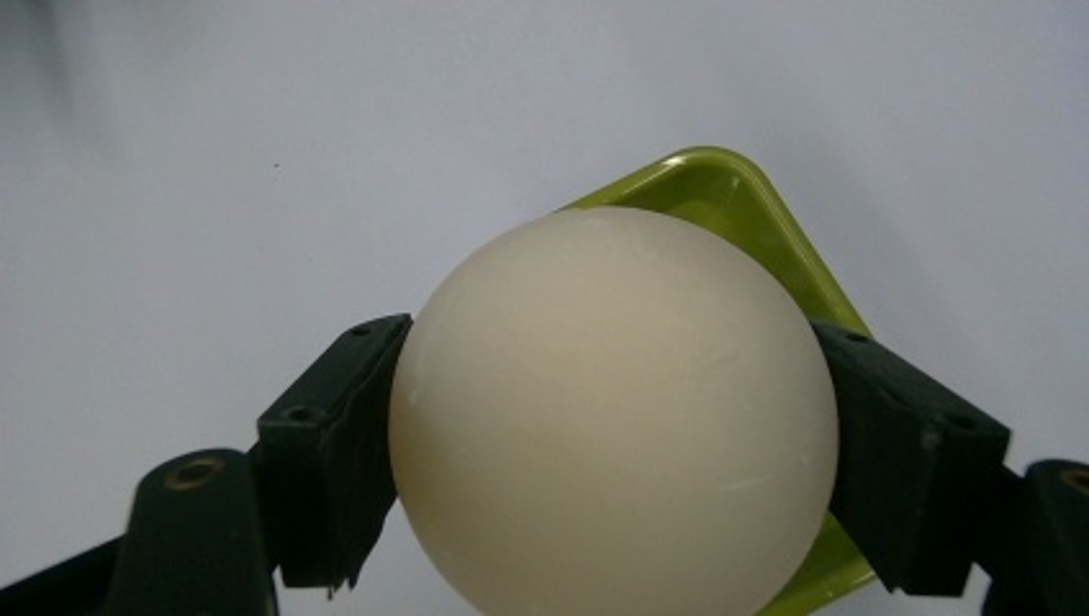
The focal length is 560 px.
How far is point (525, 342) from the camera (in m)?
0.07
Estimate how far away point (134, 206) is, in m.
0.23
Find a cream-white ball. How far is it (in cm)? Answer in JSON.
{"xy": [615, 406], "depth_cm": 6.9}
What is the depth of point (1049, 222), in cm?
18.6
